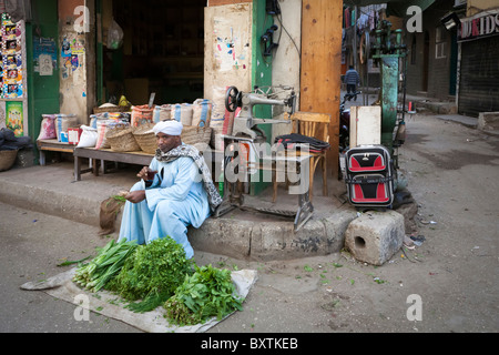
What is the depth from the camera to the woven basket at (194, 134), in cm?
565.2
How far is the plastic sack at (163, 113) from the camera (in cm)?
624.2
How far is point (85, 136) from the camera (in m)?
6.441
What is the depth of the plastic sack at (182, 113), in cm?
605.1
